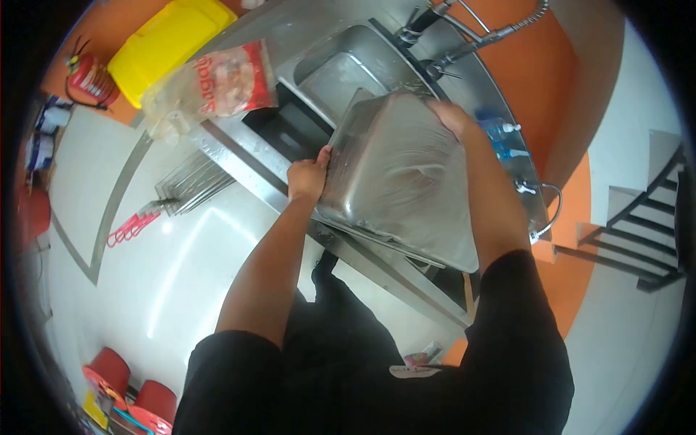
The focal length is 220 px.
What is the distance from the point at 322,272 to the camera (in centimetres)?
118.3

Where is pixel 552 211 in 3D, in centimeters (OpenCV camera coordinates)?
(94.5, -4.5, 73.6)

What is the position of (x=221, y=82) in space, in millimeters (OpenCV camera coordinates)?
(-278, -293, 339)

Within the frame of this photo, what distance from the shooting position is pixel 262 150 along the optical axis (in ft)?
1.404

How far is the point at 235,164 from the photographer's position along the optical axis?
396 mm

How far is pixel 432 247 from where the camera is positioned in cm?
45.4

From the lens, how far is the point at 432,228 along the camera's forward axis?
1.440ft

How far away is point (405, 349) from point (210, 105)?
2325 mm

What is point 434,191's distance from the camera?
41.8 cm

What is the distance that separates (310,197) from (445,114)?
1.013ft

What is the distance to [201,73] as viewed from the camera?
297mm

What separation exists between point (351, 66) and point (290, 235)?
0.574m

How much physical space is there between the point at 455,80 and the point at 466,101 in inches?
3.20

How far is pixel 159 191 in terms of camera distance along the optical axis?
2.183ft

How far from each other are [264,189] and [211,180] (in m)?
0.664

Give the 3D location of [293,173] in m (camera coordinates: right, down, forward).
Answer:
(-0.115, -0.093, 0.414)

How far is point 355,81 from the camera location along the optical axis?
59.3 cm
